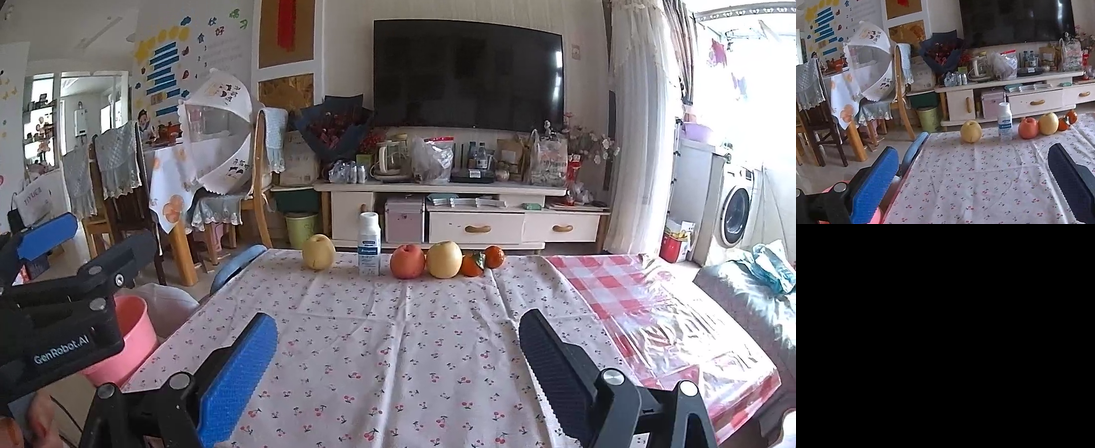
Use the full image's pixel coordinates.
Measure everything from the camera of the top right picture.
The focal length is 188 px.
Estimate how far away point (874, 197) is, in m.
0.074
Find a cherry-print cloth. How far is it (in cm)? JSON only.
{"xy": [985, 188], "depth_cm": 43.5}
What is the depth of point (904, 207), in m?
0.383
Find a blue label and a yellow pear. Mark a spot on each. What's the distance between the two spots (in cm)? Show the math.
Blue label: at (1005, 120), depth ≈ 64.1 cm
Yellow pear: at (971, 131), depth ≈ 66.4 cm
Difference across the image ≈ 12.6 cm
Depth difference = 66.4 − 64.1 = 2.3 cm
Distance = √(difference across the image² + depth difference²) = √(12.6² + 2.3²) = 12.8 cm
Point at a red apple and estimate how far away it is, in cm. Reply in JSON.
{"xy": [1028, 128], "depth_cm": 62.8}
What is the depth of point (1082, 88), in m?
1.673
